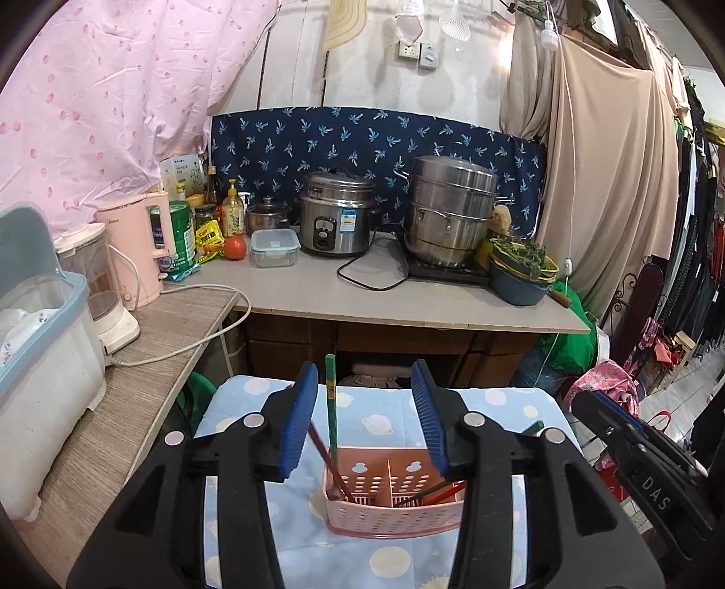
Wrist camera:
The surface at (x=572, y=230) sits 955 millimeters from the camera.
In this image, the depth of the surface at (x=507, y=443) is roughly 64 millimeters.
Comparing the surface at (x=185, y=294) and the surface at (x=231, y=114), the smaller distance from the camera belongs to the surface at (x=185, y=294).
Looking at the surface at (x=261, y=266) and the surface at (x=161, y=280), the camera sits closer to the surface at (x=161, y=280).
